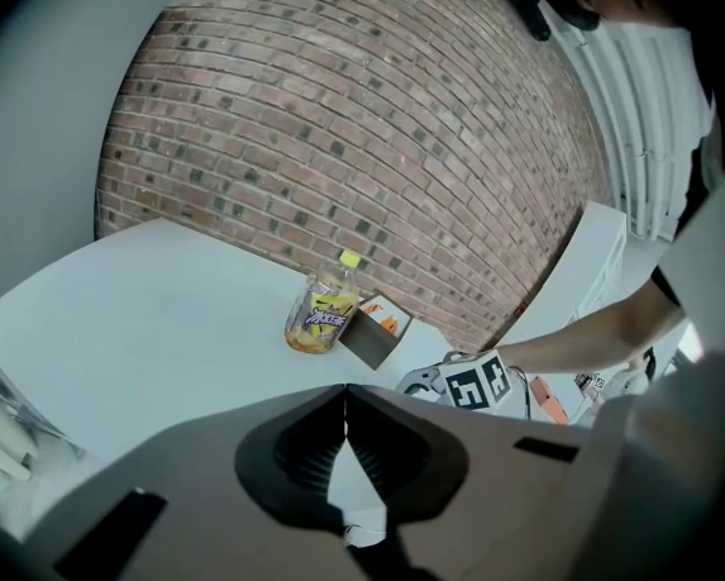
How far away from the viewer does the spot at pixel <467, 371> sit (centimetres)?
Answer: The distance from the camera to the spot at pixel <467, 371> is 21.9 cm.
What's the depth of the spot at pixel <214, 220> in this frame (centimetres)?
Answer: The distance from the camera to the spot at pixel <214, 220> is 48.4 cm.
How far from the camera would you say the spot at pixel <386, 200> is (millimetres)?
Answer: In camera coordinates, the spot at pixel <386, 200> has a depth of 593 mm.
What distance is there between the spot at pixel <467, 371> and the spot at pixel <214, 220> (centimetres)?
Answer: Measured in 3D, the distance from the spot at pixel <467, 371> to the spot at pixel <214, 220> is 73.1 cm.
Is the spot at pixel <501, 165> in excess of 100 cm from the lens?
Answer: no
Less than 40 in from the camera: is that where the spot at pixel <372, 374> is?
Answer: yes
